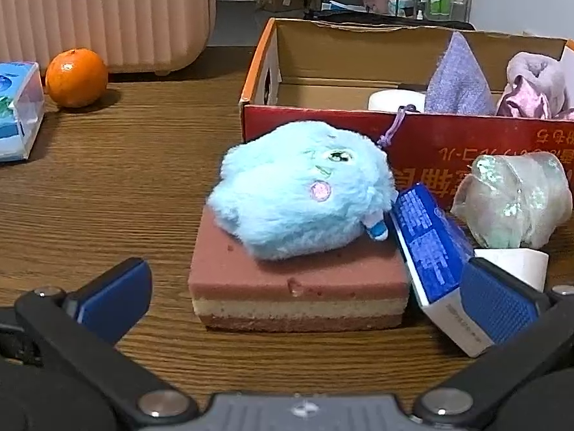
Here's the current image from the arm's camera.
- If the photo is trimmed a little at a time from the bottom, which of the blue plush seen at [304, 196] or the layered sponge seen at [298, 290] gets cut off first?
= the layered sponge
- If your eyes travel down the frame, which of the layered sponge seen at [298, 290] or the blue plush seen at [304, 196] is the final one they meet?
= the layered sponge
